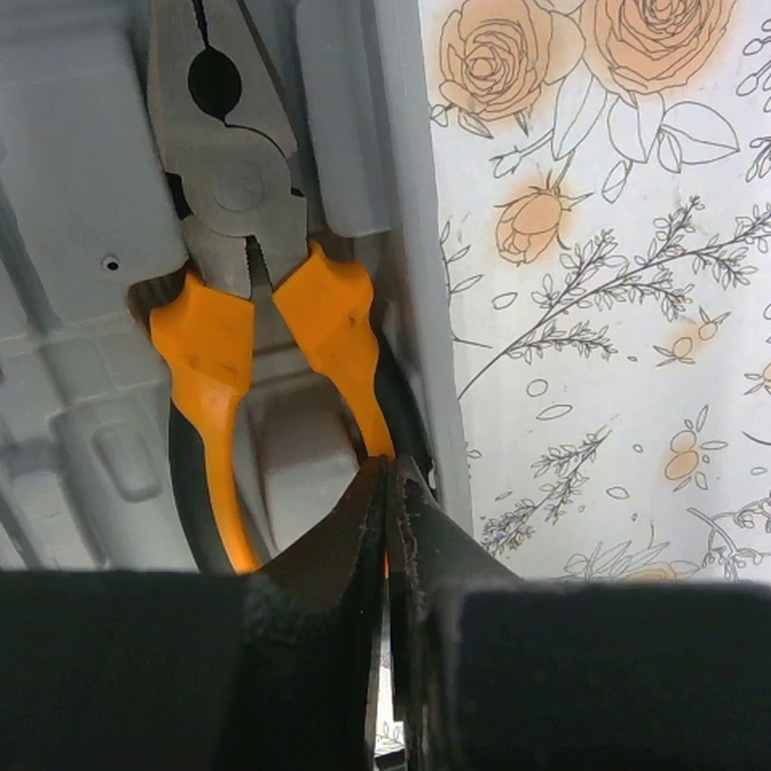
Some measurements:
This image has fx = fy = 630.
Q1. Is the orange-handled pliers within a radius of 3 centimeters around the gripper fingertips?
a) Yes b) No
A1. b)

